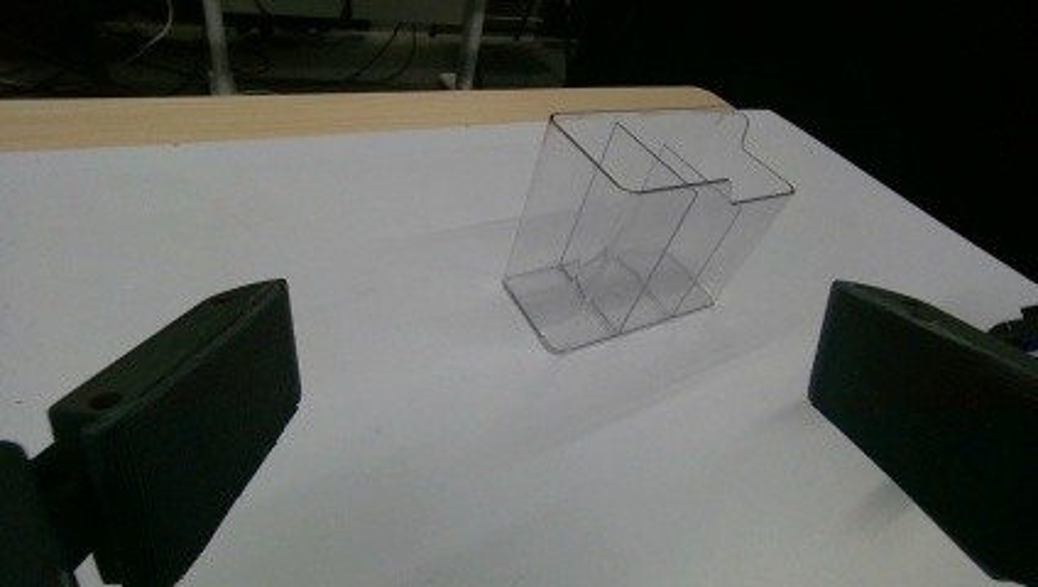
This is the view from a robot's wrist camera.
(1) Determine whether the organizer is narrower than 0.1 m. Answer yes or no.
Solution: no
